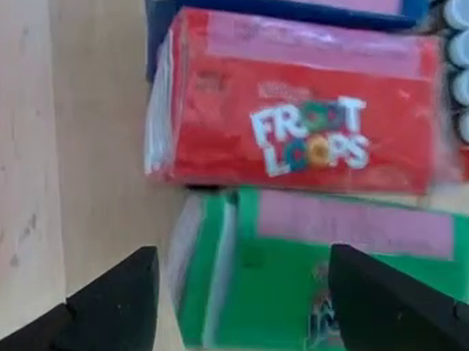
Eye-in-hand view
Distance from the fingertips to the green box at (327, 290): 2.2 centimeters.
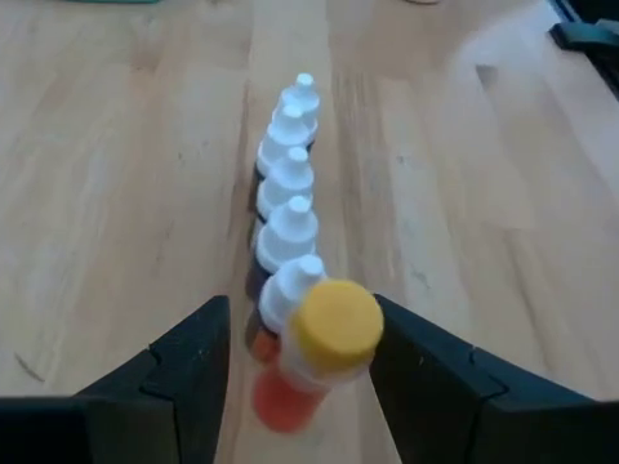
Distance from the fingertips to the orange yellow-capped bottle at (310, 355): 3.1 centimeters.
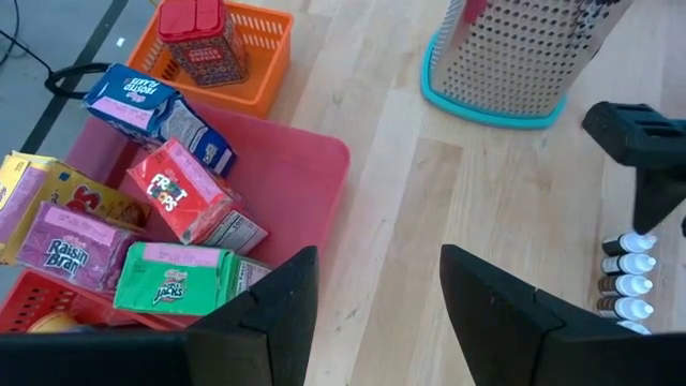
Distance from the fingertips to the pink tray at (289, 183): 26.3 centimeters.
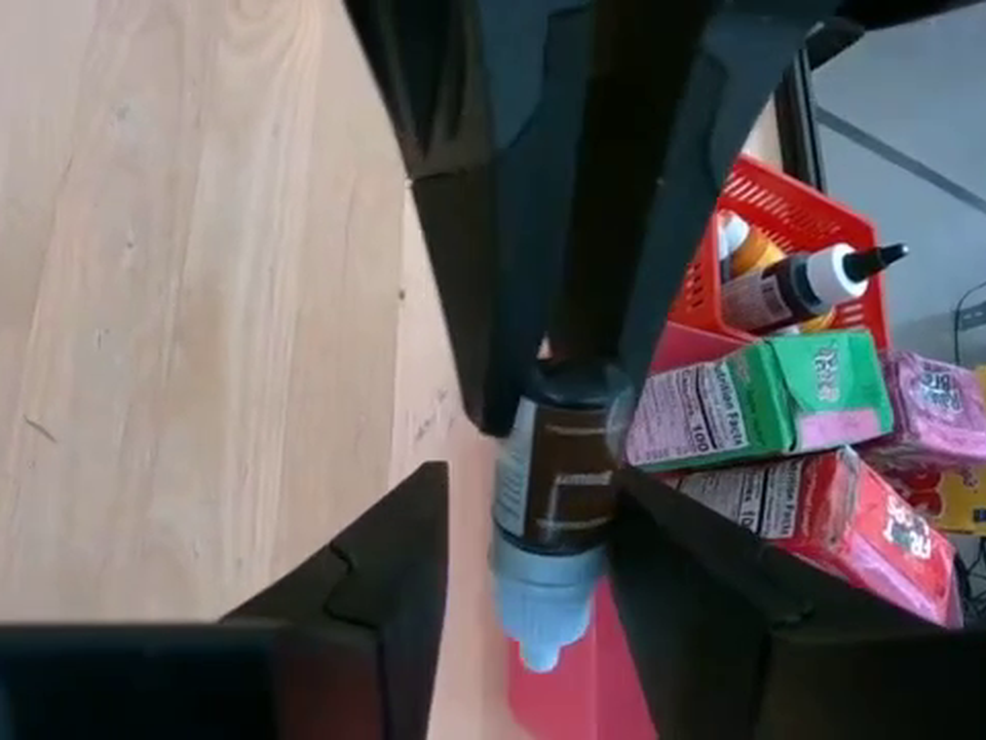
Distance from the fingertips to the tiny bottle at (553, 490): 2.1 centimeters.
